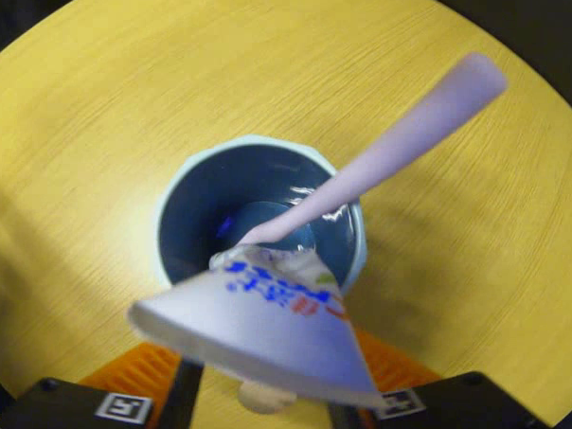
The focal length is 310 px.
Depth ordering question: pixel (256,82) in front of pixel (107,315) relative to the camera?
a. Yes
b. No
b. No
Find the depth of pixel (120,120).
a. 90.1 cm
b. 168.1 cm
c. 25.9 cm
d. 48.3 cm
c. 25.9 cm
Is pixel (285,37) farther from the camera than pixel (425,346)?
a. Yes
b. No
a. Yes
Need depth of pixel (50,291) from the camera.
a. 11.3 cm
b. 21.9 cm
b. 21.9 cm
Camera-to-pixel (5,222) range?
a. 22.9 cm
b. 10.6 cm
a. 22.9 cm
